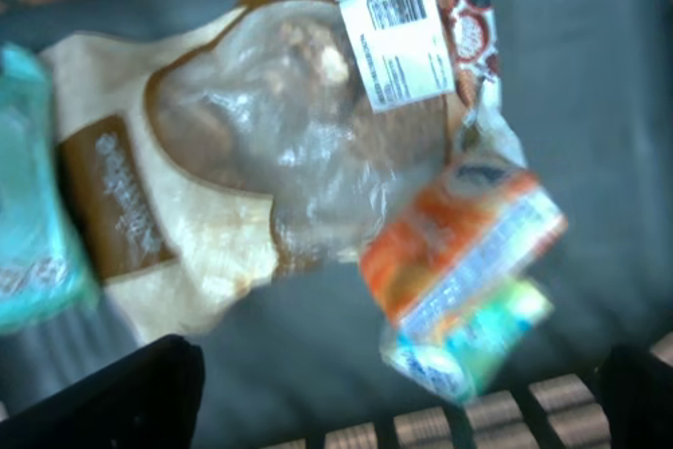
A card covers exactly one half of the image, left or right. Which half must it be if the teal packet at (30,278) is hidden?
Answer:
left
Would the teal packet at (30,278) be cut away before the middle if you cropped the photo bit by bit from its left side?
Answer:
yes
